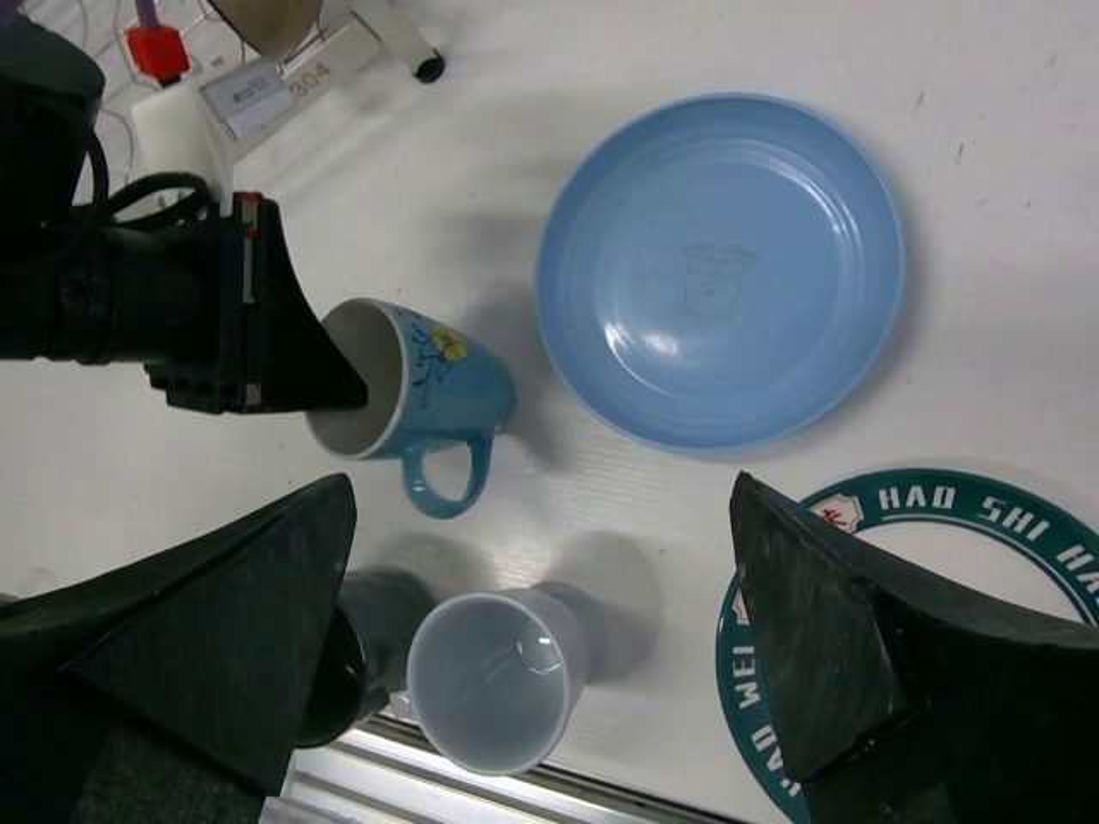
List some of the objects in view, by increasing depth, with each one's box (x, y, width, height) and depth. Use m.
white cup: [407, 589, 185, 187]; 0.365 m
dark cup: [297, 568, 141, 180]; 0.375 m
blue plate: [536, 94, 369, 359]; 0.386 m

